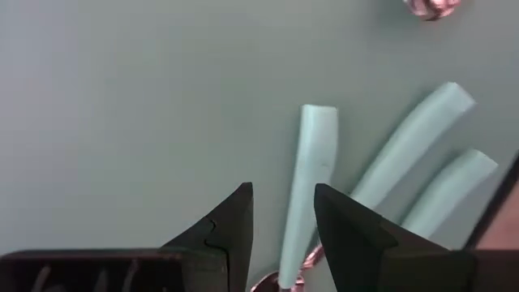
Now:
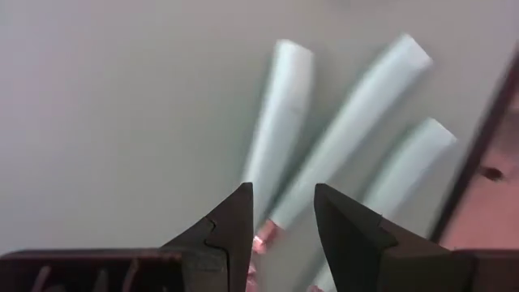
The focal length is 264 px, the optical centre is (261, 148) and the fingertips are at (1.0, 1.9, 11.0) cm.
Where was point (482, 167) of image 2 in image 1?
[514, 192]
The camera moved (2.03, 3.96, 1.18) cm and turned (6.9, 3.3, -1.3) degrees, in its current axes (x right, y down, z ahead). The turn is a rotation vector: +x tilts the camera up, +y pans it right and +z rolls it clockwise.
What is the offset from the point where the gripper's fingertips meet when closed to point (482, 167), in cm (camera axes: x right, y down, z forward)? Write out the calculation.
In image 1: (514, 192)
Lens distortion: small
Without the rotation = (514, 192) rotated by (-6.9, -3.3, 1.3) degrees = (491, 228)
Shift in y = 228 - 167 = 61 px
Pixels from centre = 228 - 148 = 80 px
Depth = (focal length · move down - pixels from centre · move ahead) / shift = (264 · 3.96 - 80 · 1.18) / 61 = (1045.44 - 94.4) / 61 = 951.04 / 61 = 15.6 cm
Right of the camera ≈ 13.2 cm
Down from the camera ≈ 1.2 cm
Offset = (right, down, depth) - fingertips = (13.2, 1.2, 15.6) - (1.0, 1.9, 11.0) = (12.2, -0.7, 4.6) cm
Is that point where the fingertips would close? no
